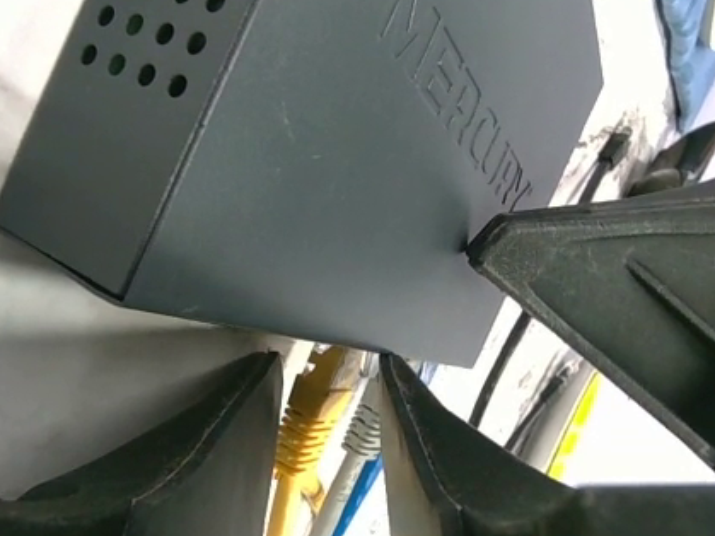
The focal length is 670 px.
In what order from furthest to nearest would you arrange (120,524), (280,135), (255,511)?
1. (255,511)
2. (280,135)
3. (120,524)

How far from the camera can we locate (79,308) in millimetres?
98

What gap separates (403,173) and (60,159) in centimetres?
5.7

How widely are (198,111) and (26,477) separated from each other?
0.221 feet

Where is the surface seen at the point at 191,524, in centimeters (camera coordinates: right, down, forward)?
(-2.2, 3.4, 8.8)

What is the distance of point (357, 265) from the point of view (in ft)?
0.38

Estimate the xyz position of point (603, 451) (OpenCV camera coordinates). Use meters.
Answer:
(0.270, 0.202, 0.734)

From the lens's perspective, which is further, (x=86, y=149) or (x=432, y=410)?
(x=432, y=410)

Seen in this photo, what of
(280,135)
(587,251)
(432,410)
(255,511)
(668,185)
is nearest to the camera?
(280,135)

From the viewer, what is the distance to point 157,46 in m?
0.07

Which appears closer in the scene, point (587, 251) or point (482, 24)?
point (482, 24)

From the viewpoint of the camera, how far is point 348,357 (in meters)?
0.15

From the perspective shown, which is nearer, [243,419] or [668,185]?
[243,419]

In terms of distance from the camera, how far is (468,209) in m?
0.15

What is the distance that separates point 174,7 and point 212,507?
0.07m

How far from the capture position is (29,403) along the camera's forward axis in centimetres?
9.7

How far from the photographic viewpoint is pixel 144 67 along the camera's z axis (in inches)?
2.98

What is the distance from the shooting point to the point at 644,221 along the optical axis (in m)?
0.15

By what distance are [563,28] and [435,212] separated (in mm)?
58

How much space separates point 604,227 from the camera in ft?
0.50

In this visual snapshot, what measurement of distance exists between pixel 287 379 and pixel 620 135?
0.30 metres

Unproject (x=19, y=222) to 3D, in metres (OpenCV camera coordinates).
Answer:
(-0.040, -0.005, 0.078)

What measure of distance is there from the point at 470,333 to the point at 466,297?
0.80 inches
